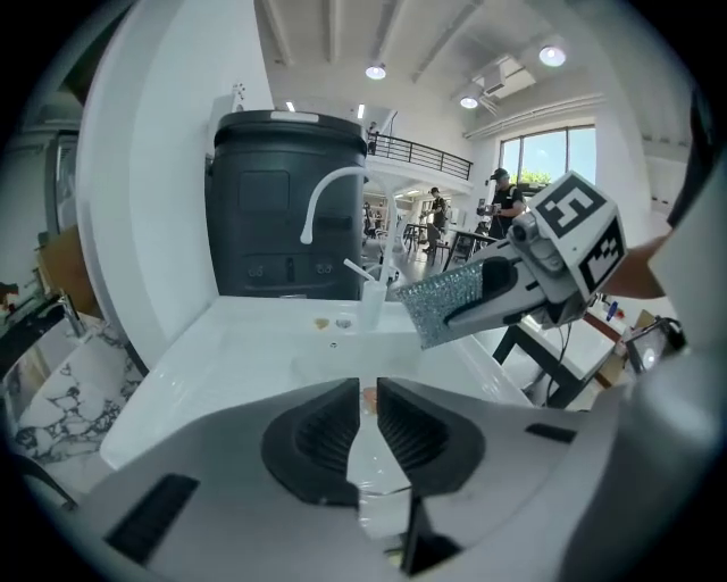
measured depth of the spot at pixel column 259, row 218: 450 millimetres
measured depth of the spot at pixel column 436, row 241: 2864 millimetres
measured depth of the spot at pixel column 417, row 165: 4461 millimetres
measured depth of the spot at pixel column 214, row 315: 369 millimetres
measured depth of the spot at pixel column 322, row 374: 422 millimetres
measured depth of the spot at pixel column 336, row 358: 417 millimetres
